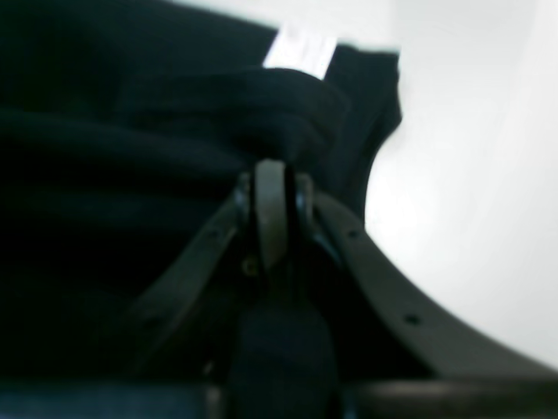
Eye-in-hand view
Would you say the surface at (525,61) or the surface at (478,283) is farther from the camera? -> surface at (525,61)
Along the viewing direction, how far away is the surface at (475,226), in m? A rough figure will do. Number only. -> 0.21
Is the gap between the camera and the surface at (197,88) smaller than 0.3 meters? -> yes
